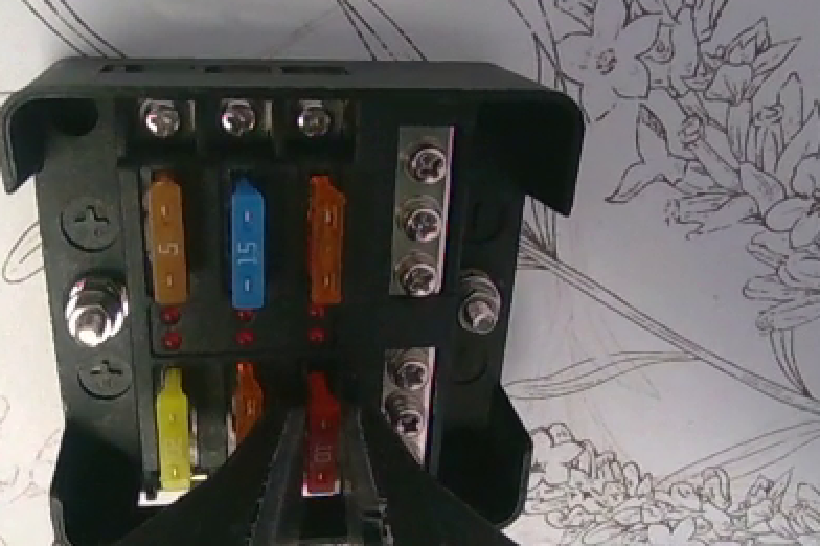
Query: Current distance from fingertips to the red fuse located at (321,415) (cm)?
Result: 0.4cm
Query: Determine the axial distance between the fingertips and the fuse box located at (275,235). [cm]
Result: 1.7cm
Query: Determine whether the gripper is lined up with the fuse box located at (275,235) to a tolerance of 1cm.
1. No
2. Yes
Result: 1.
